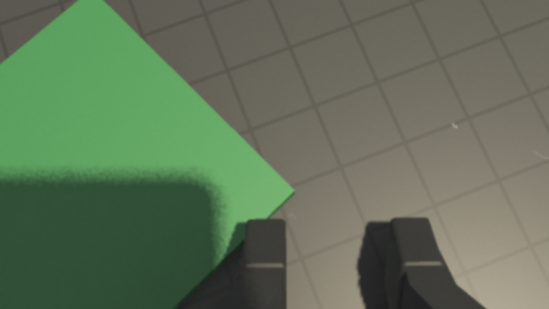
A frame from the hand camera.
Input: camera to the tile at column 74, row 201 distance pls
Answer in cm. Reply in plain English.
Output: The distance between the lens and the tile at column 74, row 201 is 14.7 centimetres.
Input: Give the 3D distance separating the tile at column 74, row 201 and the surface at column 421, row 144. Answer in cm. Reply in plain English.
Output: The tile at column 74, row 201 and the surface at column 421, row 144 are 8.3 centimetres apart.
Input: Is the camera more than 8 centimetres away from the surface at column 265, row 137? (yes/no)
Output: yes
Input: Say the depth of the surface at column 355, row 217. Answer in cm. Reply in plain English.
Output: The surface at column 355, row 217 is at a depth of 14.7 centimetres.
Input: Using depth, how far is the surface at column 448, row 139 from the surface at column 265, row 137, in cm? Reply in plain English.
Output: The straight-line distance between the surface at column 448, row 139 and the surface at column 265, row 137 is 4.5 centimetres.
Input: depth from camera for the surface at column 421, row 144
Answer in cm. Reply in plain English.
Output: The camera's distance to the surface at column 421, row 144 comes out to 15.1 centimetres.
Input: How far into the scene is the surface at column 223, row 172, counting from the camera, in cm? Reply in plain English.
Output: In this image, the depth of the surface at column 223, row 172 is roughly 14.8 centimetres.
